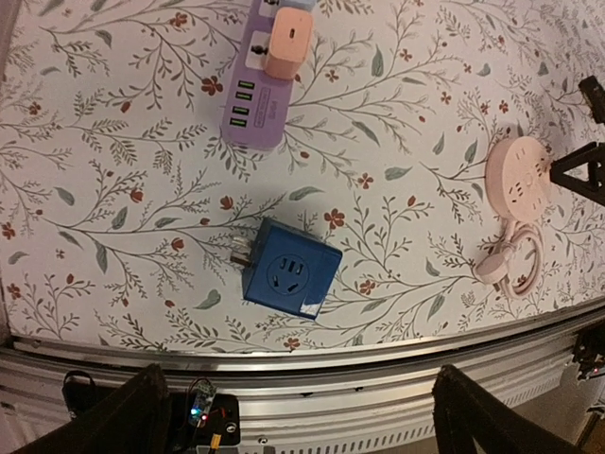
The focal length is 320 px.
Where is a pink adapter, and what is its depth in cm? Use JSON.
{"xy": [517, 180], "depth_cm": 30.3}
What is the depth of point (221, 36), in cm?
25.3
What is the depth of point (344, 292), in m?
0.307
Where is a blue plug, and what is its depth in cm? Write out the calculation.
Position in the image: (288, 276)
Endpoints: (274, 309), (304, 233)
Apparent size = √((304 − 274)² + (309 − 233)²) = 82 px
Real size ≈ 6.1 cm
Depth = focal length × real size / apparent size = 320 × 6.1 / 82 = 23.8 cm
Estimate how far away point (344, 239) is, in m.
0.300
